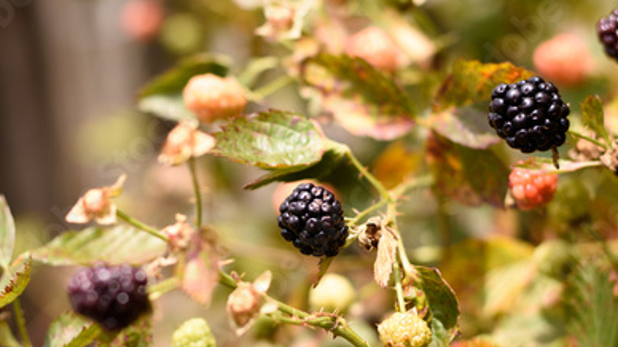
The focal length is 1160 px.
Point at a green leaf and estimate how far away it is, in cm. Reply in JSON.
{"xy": [101, 247], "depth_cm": 30.0}
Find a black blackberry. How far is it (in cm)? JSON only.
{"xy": [110, 295], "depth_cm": 27.0}
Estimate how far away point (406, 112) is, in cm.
31.6
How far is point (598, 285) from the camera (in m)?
0.304
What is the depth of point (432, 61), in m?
0.380
